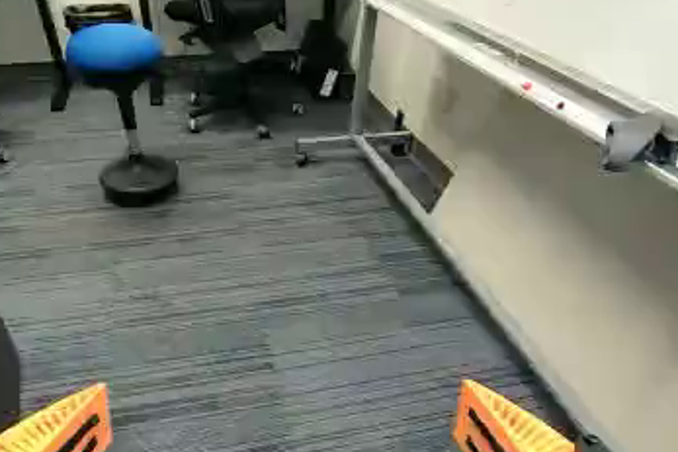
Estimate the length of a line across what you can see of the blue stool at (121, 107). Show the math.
True size ≈ 61.8 cm
Opposite edges: (110, 25), (134, 205)
Apparent size = √((134 − 110)² + (205 − 25)²) = 182 px
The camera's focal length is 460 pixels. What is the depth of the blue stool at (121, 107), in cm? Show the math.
Distance from the camera = focal length × true size / apparent size = 460 × 61.8 / 182 = 156.2 cm
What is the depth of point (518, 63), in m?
1.08
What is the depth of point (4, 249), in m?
1.65
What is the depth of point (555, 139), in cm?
117.4
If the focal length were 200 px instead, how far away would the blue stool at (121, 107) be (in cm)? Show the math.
Distance from the camera = focal length × true size / apparent size = 200 × 61.8 / 182 = 67.9 cm
